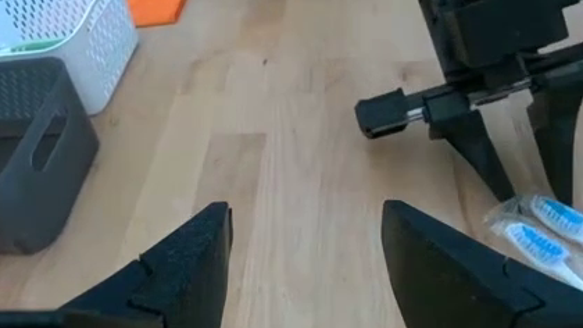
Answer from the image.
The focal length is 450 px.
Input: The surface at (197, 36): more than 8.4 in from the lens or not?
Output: Yes.
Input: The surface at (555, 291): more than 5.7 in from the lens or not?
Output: No.
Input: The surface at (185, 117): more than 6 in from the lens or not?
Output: Yes.
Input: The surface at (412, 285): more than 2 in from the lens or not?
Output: Yes.
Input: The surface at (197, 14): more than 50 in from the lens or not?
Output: No.
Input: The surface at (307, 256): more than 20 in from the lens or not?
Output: No.
